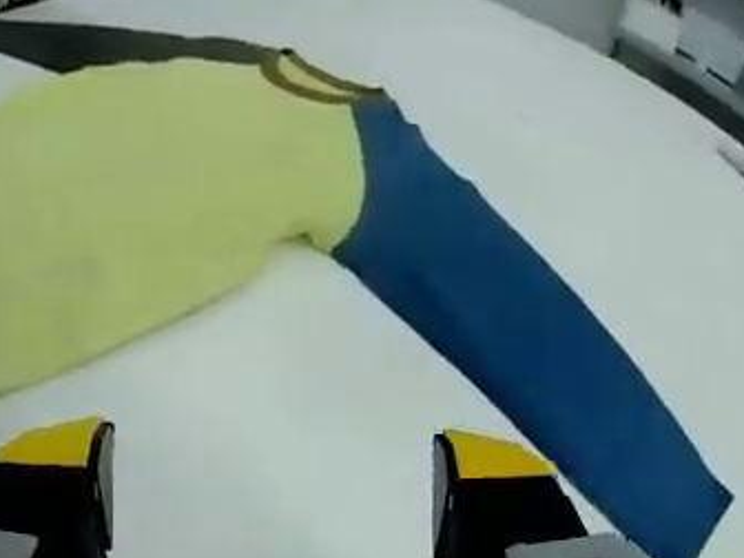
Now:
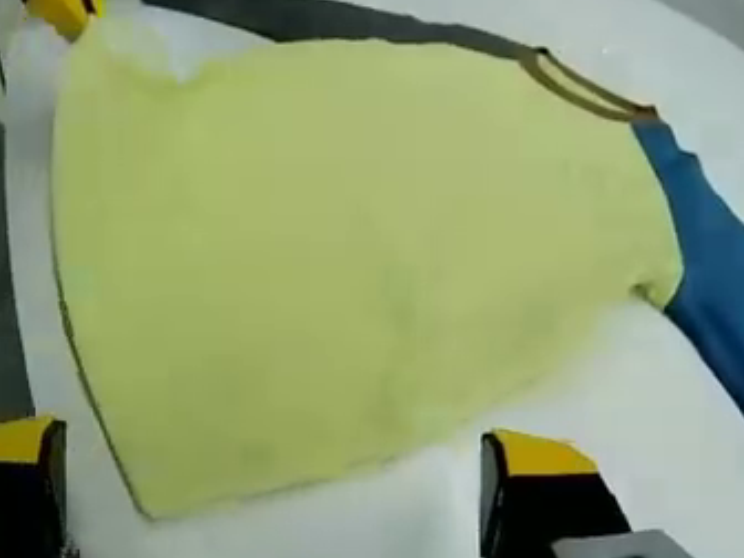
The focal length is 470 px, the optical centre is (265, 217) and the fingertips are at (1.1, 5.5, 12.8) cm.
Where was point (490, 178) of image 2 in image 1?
[190, 167]
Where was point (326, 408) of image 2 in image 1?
[37, 336]
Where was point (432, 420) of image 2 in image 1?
[107, 340]
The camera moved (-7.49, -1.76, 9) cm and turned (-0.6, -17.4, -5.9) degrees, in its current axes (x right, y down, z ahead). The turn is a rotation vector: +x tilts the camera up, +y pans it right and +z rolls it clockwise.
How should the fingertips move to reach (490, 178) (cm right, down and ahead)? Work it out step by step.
Match in image 1: (190, 167)
Lens distortion: too large to triangulate
Estimated depth ≈ 24.4 cm
Right of the camera ≈ 12.7 cm
Down from the camera ≈ -2.2 cm
From the fingertips = (right, down, depth) - fingertips = (12.7, -2.2, 24.4) - (1.1, 5.5, 12.8) = (11.6, -7.7, 11.6) cm
Between the fingers? no
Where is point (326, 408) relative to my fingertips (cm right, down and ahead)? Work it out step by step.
Match in image 1: (37, 336)
Lens distortion: too large to triangulate
Estimated depth ≈ 15.6 cm
Right of the camera ≈ 2.2 cm
Down from the camera ≈ 6.8 cm
From the fingertips = (right, down, depth) - fingertips = (2.2, 6.8, 15.6) - (1.1, 5.5, 12.8) = (1.1, 1.3, 2.8) cm
Between the fingers? no
